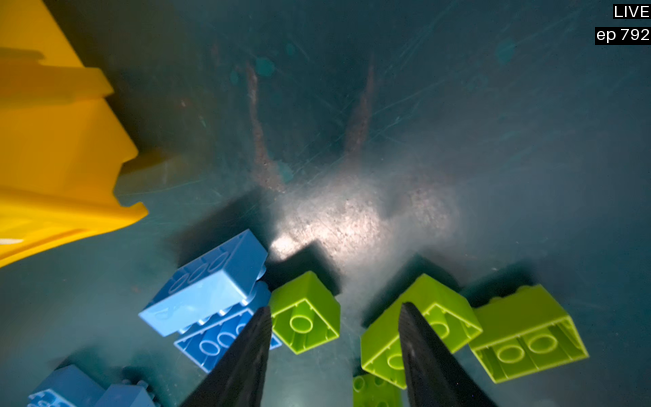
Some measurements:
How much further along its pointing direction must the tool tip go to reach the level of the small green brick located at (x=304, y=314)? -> about 2.1 cm
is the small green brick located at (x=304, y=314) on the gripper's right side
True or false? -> false
